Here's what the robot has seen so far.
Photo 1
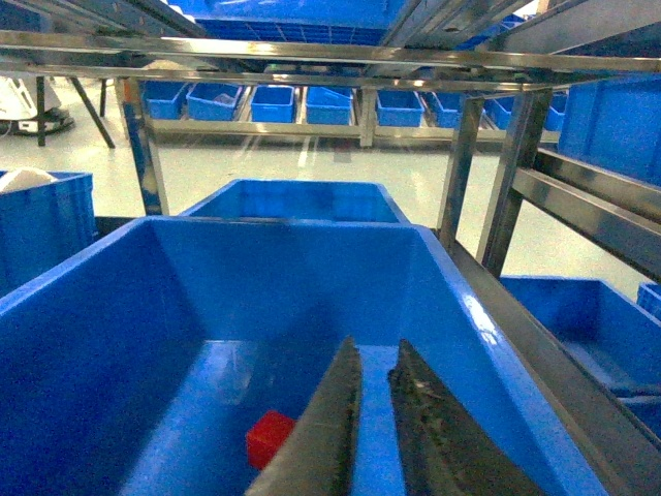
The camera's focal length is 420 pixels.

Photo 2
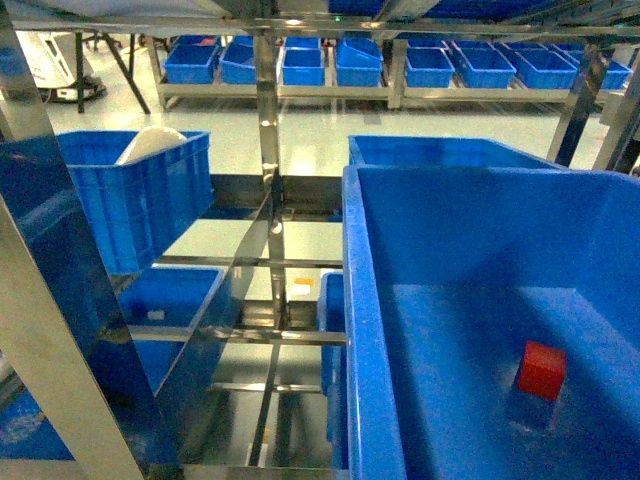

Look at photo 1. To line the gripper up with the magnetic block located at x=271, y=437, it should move 72 millimetres left and 245 millimetres down.
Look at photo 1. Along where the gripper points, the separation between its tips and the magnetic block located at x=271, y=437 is 155 millimetres.
